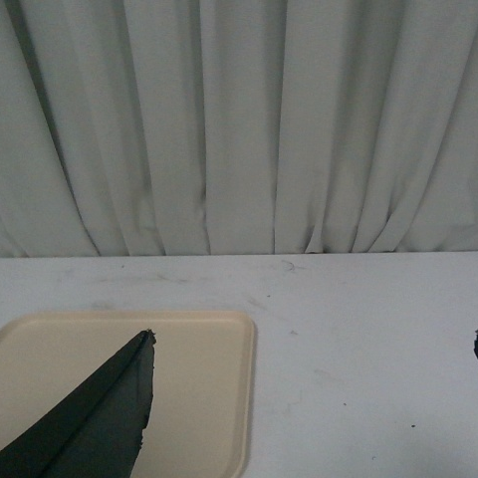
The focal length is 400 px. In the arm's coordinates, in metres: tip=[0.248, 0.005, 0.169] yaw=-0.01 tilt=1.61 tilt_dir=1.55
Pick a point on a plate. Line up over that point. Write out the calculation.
Plate: pixel (187, 398)
Where the gripper would land: below the image
Offset right in the image ≈ -0.094 m
Offset up in the image ≈ 0.200 m
Image right, in the arm's axes = (cos(yaw), sin(yaw)) = (cos(-0.01), sin(-0.01)) = (1.000, -0.010)
Image up, in the arm's axes = (-sin(yaw), cos(yaw)) = (0.010, 1.000)
Move = offset right · image right + offset up · image up = -0.094 · (1.000, -0.010) + 0.200 · (0.010, 1.000) = (-0.092, 0.201) m
Target = tip + move = (0.248, 0.005) + (-0.092, 0.201) = (0.156, 0.206) m
Distance to move = √((-0.092)² + 0.201²) = 0.221 m
Lined up before moving (within 0.02 m)? 0.221 ≥ 0.02, so no
